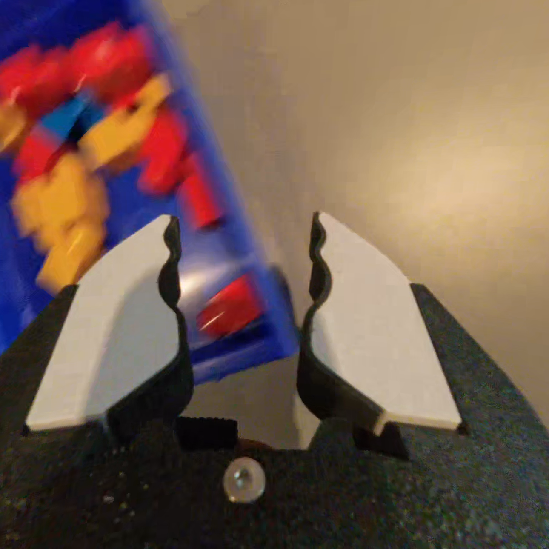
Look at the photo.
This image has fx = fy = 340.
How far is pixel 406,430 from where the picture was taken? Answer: Estimated at 6.6 centimetres.
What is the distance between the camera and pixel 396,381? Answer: 7.3 centimetres or so.
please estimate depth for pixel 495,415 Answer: About 6.9 centimetres.
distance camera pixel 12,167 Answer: Around 28.9 centimetres.
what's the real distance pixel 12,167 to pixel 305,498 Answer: 36.6 centimetres
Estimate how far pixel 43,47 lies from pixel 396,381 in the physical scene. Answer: Roughly 33.5 centimetres.
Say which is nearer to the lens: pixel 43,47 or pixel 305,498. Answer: Pixel 305,498 is closer.
